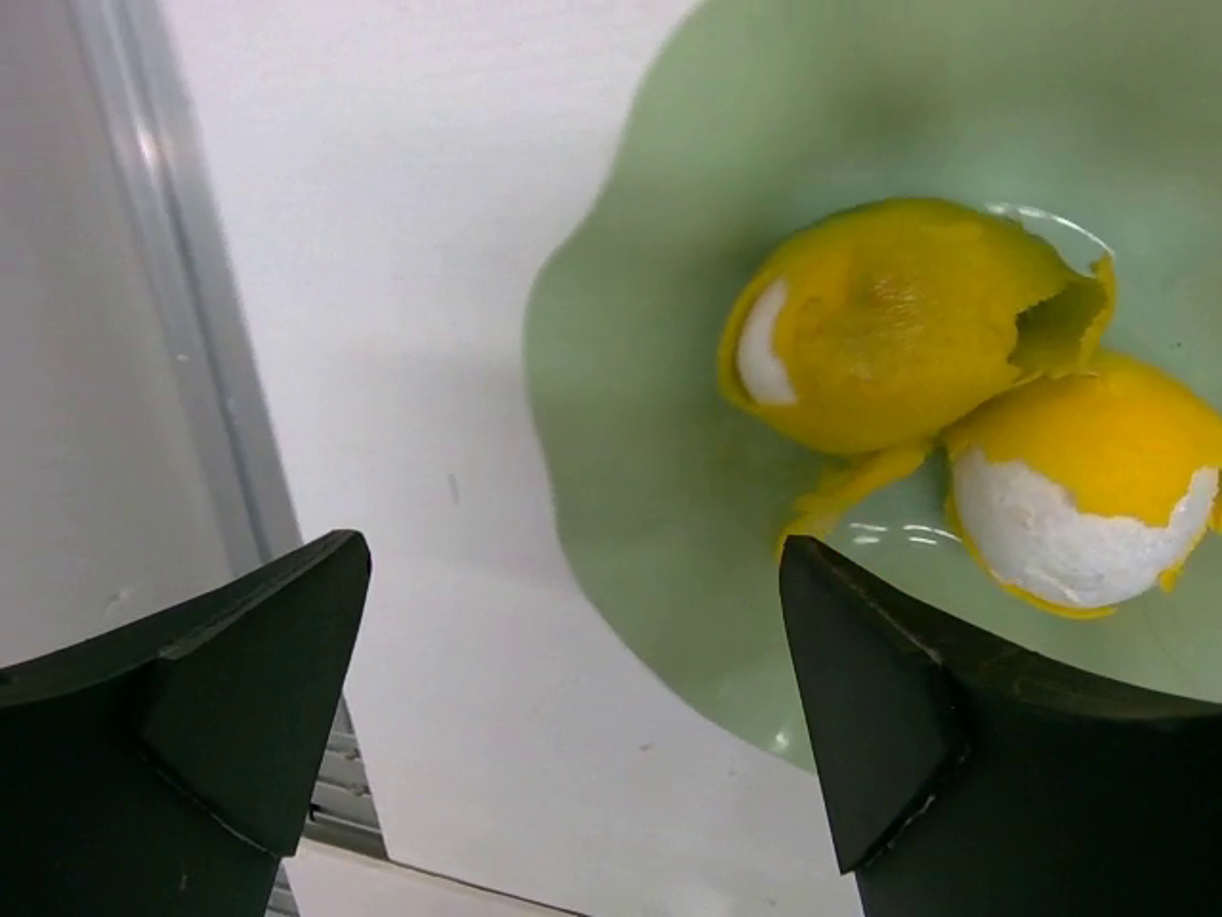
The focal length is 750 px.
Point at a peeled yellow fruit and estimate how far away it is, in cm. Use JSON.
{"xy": [1083, 497], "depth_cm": 16.7}
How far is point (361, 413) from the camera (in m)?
0.294
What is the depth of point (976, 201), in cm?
19.5
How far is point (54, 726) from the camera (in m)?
0.066
